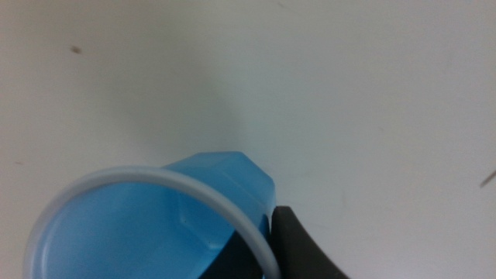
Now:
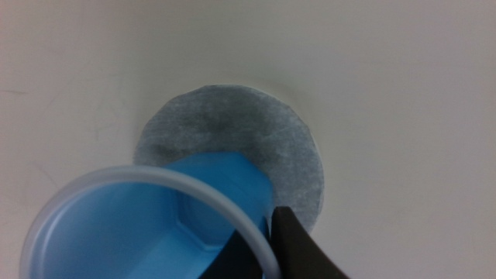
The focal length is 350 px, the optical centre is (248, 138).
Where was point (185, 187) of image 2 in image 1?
moved
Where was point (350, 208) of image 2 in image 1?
out of view
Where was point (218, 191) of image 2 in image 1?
moved
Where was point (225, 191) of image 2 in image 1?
moved
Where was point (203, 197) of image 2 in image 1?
moved
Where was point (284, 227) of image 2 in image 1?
on the gripper
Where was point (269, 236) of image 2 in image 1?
on the gripper
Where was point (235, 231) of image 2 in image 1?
on the gripper
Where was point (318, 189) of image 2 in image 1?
out of view
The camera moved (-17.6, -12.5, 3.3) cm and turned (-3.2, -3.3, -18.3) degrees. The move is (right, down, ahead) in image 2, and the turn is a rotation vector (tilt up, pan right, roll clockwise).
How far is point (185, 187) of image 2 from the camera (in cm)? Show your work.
Same point in image 1: it moved, so can't triangulate
Depth by eye ≈ 16.1 cm
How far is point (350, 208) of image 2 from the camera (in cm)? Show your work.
Same point in image 1: out of view, so can't triangulate
Depth by eye ≈ 16.8 cm
